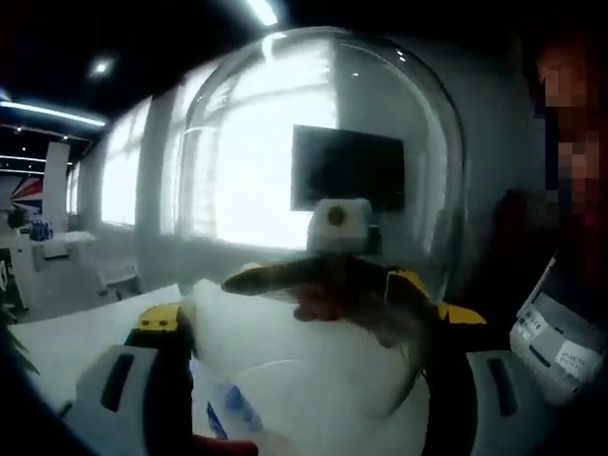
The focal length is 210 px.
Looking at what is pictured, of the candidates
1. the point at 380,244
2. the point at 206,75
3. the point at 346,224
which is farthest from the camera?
the point at 206,75

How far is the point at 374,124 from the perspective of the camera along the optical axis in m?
1.135

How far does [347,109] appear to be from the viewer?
1195 millimetres

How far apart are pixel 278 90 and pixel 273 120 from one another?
27.0 centimetres

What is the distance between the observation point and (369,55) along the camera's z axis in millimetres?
1100

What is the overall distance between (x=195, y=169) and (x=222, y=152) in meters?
0.314

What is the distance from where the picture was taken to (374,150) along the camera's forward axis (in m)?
0.943

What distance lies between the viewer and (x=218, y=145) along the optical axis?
152.1 cm

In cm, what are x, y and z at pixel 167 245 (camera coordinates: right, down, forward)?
(-136.2, 18.5, 178.6)

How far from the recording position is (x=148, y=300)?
2.395ft

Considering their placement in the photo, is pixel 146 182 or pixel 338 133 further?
pixel 146 182

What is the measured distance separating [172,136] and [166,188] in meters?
0.540

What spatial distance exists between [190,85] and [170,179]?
3.440 ft

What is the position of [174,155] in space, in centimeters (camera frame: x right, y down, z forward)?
(-128.9, -69.5, 171.5)

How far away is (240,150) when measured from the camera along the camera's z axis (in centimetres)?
146.4

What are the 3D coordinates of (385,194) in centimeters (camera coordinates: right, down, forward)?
(40.1, -16.3, 97.6)

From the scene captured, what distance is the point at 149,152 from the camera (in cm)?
183.8

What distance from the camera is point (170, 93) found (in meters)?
1.715

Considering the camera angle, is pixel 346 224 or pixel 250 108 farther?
pixel 250 108

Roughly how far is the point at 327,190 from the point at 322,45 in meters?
1.322

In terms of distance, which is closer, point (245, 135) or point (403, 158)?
point (403, 158)

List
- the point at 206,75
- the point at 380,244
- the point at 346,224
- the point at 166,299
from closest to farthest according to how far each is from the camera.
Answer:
the point at 346,224, the point at 166,299, the point at 380,244, the point at 206,75

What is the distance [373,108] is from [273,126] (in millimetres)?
709
